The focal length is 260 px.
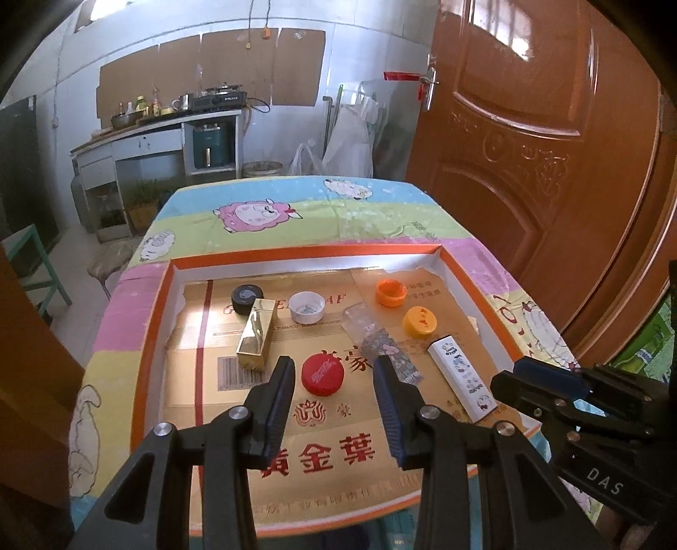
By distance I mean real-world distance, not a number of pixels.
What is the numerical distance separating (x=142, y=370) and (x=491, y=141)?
2.786 feet

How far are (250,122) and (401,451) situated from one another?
6.544ft

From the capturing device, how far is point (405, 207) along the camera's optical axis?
45.0 cm

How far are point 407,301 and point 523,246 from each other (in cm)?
50.5

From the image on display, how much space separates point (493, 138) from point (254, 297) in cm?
74.0

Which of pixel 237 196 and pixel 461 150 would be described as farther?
pixel 461 150

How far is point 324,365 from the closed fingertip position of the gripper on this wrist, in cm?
4.7

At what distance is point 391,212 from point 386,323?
0.850 feet

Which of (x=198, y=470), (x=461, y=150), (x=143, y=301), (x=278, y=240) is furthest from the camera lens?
(x=461, y=150)

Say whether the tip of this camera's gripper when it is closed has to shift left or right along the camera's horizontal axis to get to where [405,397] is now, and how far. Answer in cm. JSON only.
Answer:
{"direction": "right", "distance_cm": 2.6}

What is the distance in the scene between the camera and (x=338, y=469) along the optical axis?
0.453 ft

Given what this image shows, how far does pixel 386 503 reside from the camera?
0.120 meters

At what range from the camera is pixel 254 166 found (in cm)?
161.1

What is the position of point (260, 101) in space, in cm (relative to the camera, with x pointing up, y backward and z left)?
(137.0, -140.1, 53.0)

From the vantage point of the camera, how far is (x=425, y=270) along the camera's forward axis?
11.55 inches

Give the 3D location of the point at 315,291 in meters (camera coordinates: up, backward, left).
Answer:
(0.004, -0.249, 0.020)

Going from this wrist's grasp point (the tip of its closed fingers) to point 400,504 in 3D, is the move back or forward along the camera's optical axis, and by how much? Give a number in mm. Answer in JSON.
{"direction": "back", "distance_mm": 29}

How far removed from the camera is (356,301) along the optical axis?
0.244 metres

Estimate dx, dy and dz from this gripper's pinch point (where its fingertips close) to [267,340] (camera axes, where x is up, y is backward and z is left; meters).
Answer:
(0.002, -0.052, 0.050)

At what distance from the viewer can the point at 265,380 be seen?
6.88 inches

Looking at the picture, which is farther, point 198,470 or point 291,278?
point 291,278

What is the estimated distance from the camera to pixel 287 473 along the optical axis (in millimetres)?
133

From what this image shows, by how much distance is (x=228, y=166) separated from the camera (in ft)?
4.440

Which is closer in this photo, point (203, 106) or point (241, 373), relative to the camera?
point (241, 373)

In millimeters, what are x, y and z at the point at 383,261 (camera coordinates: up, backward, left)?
(38, -282, -52)

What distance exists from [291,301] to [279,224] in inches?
6.73

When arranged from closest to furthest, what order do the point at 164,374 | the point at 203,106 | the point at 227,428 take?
the point at 227,428 → the point at 164,374 → the point at 203,106
